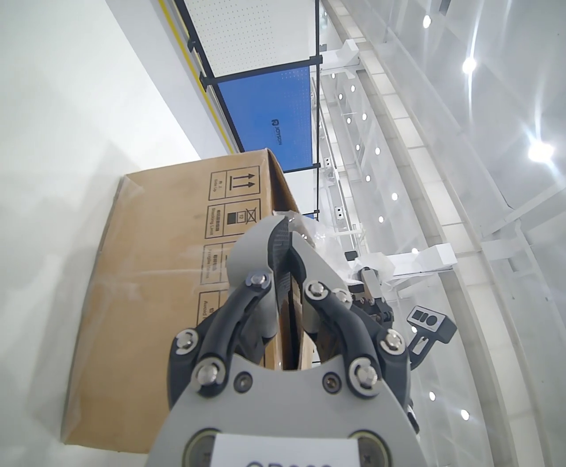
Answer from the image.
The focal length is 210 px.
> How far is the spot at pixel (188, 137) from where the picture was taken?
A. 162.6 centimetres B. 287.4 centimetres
A.
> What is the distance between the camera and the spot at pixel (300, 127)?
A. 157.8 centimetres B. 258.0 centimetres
B.
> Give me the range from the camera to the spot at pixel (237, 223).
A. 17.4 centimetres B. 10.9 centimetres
A.
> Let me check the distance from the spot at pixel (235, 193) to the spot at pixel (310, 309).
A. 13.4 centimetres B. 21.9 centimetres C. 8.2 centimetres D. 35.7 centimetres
A.
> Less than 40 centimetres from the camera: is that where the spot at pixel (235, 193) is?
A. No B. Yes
B.
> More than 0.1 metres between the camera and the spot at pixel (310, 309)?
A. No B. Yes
A.
